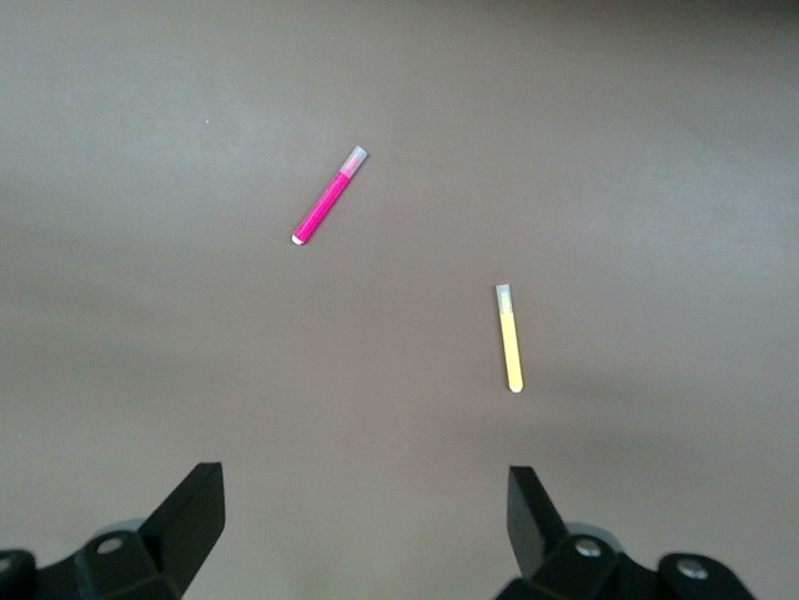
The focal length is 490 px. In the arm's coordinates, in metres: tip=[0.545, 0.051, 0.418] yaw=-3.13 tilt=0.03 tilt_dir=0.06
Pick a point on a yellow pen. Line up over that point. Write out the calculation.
Yellow pen: at (503, 290)
Where the gripper would land: (402, 310)
Gap right in the image ≈ 0.120 m
Gap up in the image ≈ 0.023 m
Image right, in the arm's axes = (cos(yaw), sin(yaw)) = (cos(-3.13), sin(-3.13)) = (-1.000, -0.012)
Image up, in the arm's axes = (-sin(yaw), cos(yaw)) = (0.012, -1.000)
Move = gap right × image right + gap up × image up = 0.120 × (-1.000, -0.012) + 0.023 × (0.012, -1.000) = (-0.120, -0.024) m
Goal = tip + move = (0.545, 0.051) + (-0.120, -0.024) = (0.425, 0.027) m
Distance to move = √((-0.120)² + (-0.024)²) = 0.122 m
Lined up before the move (within 0.02 m)? 0.122 ≥ 0.02, so no
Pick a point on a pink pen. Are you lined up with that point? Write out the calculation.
Pink pen: at (306, 228)
Where the gripper would land: (402, 310)
Gap right in the image ≈ -0.110 m
Gap up in the image ≈ 0.099 m
Image right, in the arm's axes = (cos(yaw), sin(yaw)) = (cos(-3.13), sin(-3.13)) = (-1.000, -0.012)
Image up, in the arm's axes = (-sin(yaw), cos(yaw)) = (0.012, -1.000)
Move = gap right × image right + gap up × image up = -0.110 × (-1.000, -0.012) + 0.099 × (0.012, -1.000) = (0.111, -0.098) m
Goal = tip + move = (0.545, 0.051) + (0.111, -0.098) = (0.656, -0.047) m
Distance to move = √(0.111² + (-0.098)²) = 0.148 m
Lined up (within 0.02 m)? 0.148 ≥ 0.02, so no
